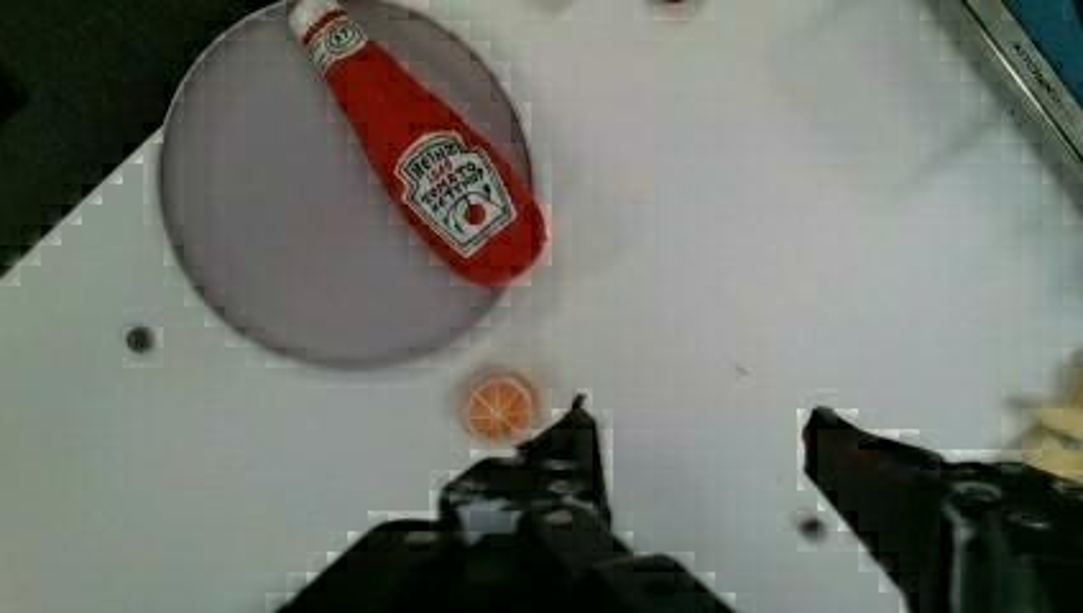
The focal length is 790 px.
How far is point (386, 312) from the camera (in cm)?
52.4
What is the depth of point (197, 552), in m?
0.538
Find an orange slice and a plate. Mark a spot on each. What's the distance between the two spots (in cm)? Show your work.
Orange slice: pixel (499, 407), depth ≈ 54.4 cm
Plate: pixel (269, 241), depth ≈ 51.8 cm
Offset across the image ≈ 18.6 cm
Depth offset = 54.4 − 51.8 = 2.6 cm
Total distance = √(offset across the image² + depth offset²) = √(18.6² + 2.6²) = 18.8 cm
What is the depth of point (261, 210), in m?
0.517
